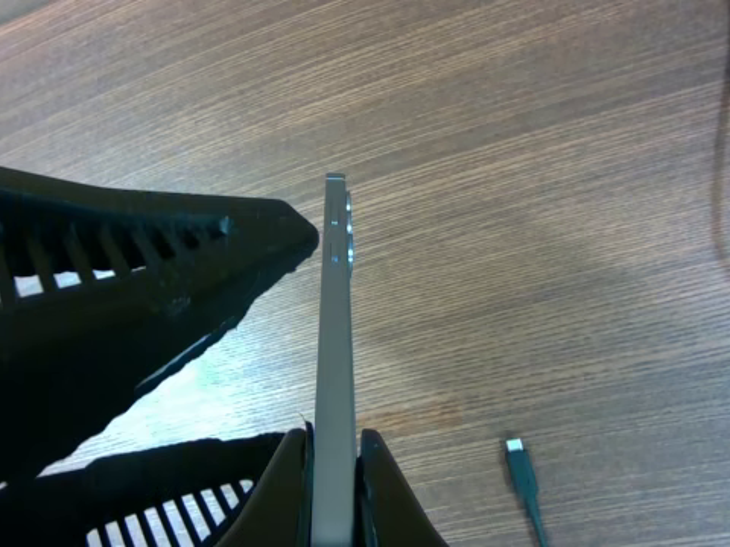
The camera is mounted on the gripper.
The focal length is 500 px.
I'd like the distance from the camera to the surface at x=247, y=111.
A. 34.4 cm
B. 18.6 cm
A.
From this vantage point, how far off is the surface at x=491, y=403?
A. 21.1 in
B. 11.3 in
B.
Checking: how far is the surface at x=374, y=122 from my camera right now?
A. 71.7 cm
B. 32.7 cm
B.
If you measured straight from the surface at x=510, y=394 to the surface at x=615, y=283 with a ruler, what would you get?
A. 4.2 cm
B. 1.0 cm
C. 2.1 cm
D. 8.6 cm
D.
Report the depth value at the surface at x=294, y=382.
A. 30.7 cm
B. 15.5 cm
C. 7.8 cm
A.
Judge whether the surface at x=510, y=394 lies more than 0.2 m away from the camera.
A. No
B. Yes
B.
